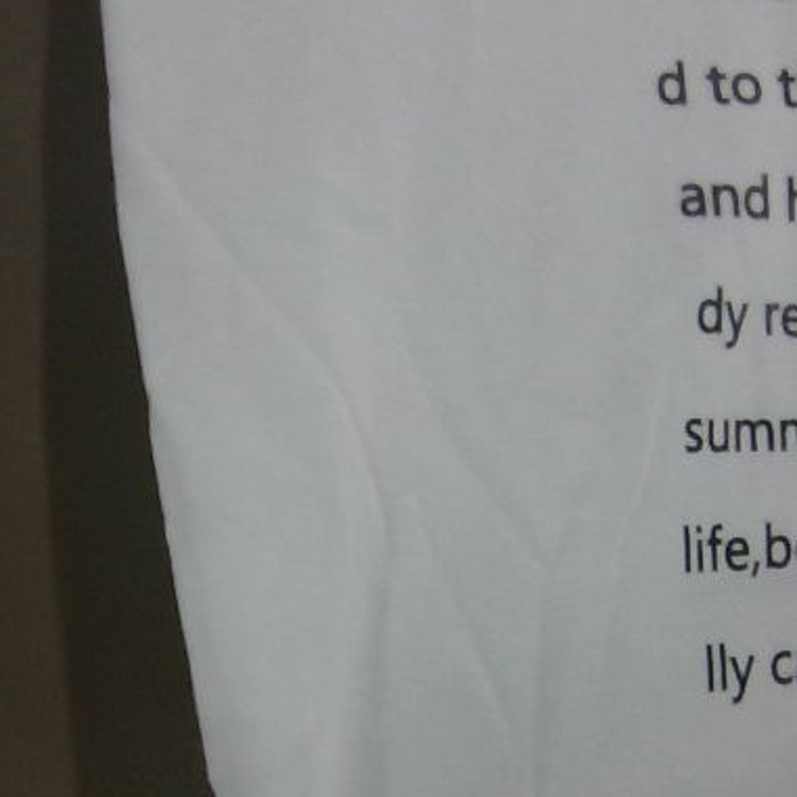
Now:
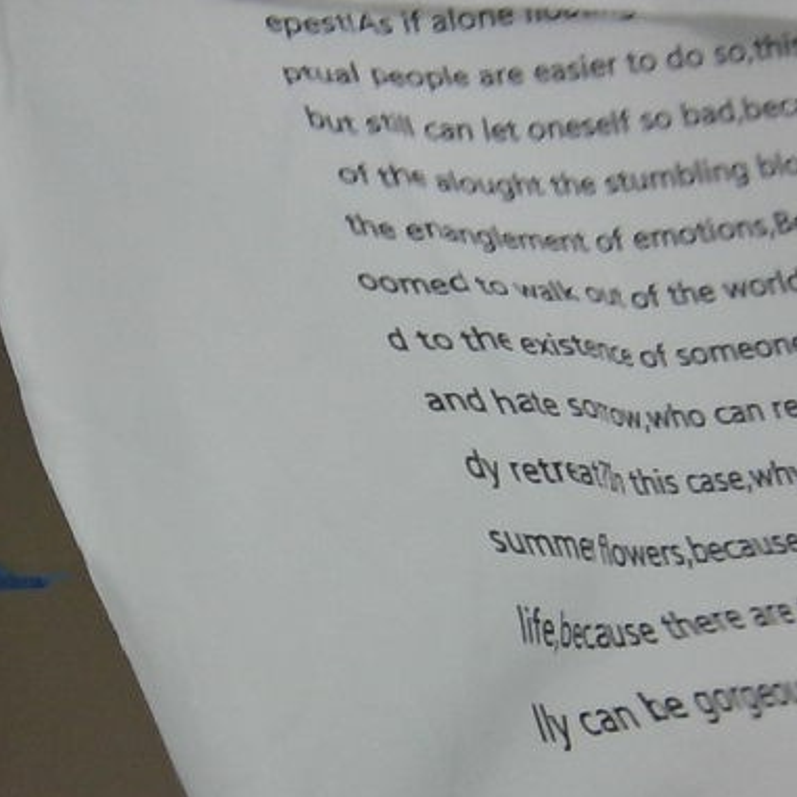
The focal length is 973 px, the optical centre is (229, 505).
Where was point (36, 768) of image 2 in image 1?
out of view
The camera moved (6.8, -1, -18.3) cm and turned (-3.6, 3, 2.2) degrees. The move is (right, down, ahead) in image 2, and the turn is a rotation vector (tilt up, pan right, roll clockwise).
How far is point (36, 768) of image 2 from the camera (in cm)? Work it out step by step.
Match in image 1: out of view, so can't triangulate
Depth by eye ≈ 38.2 cm
